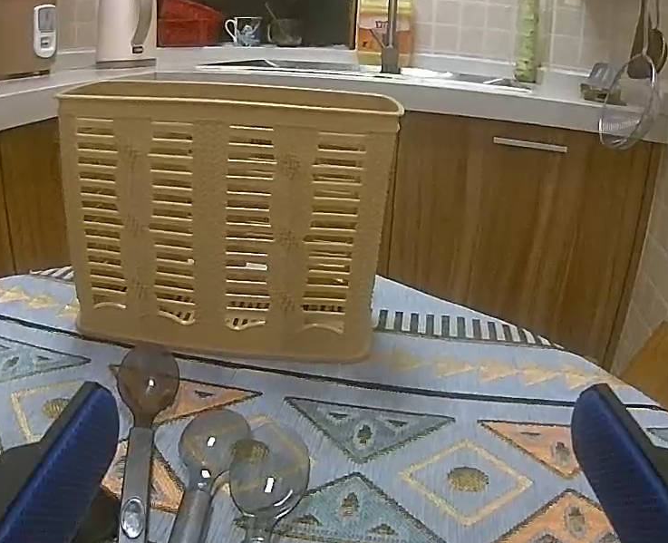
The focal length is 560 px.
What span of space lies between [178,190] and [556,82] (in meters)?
1.302

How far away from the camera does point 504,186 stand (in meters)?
1.030

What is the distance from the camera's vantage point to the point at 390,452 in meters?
0.259

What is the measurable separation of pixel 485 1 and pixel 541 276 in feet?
2.734

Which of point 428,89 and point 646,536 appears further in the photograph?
point 428,89

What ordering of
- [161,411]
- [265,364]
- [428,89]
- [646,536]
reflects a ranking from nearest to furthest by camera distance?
[646,536] → [161,411] → [265,364] → [428,89]

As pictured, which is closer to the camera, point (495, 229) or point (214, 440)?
point (214, 440)

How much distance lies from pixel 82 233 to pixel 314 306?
141mm

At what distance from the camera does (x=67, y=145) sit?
0.913 ft

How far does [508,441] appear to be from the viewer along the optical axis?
0.269 metres

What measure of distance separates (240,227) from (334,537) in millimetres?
162

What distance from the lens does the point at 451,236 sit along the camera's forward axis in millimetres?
1092

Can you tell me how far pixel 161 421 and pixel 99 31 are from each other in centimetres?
128.4

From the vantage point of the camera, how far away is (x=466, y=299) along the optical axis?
114.0 centimetres

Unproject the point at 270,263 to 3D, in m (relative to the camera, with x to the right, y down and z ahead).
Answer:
(-0.034, -0.004, 0.301)

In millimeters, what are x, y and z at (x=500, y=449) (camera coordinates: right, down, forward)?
(83, 90, 263)

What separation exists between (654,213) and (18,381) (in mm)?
1070

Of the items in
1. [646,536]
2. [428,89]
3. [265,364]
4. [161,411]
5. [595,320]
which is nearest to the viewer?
[646,536]

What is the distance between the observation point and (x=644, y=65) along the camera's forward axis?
0.809m

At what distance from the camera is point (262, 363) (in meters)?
0.319

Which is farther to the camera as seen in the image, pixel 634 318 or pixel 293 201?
pixel 634 318

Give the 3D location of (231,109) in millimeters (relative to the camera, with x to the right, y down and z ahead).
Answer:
(-51, -79, 263)

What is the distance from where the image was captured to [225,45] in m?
1.604
